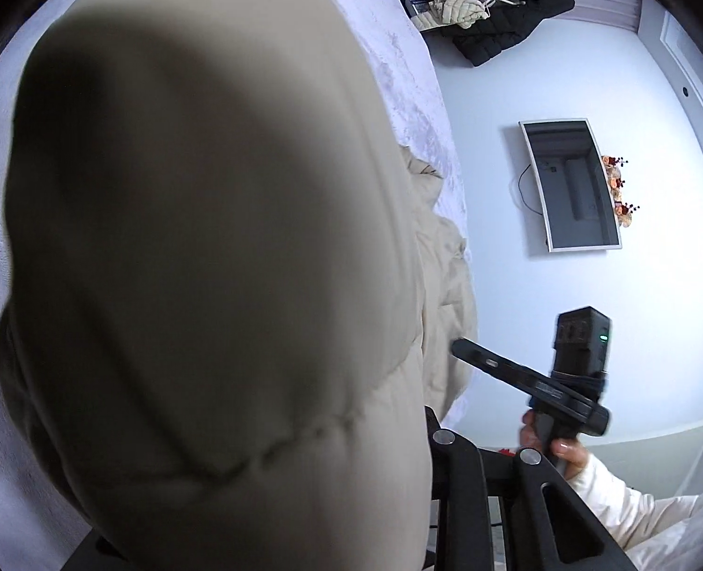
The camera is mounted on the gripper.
Estimate the distance from the camera to the surface at 583,331.
A. 0.34 m
B. 0.22 m
-> B
Does the surface at 518,196 sit beyond the 0.7 m mark from the camera?
A. No
B. Yes
-> B
Estimate the distance from the camera to the wall TV seen at 571,184.
A. 2.36 m
B. 1.11 m
C. 0.25 m
D. 0.53 m
-> B
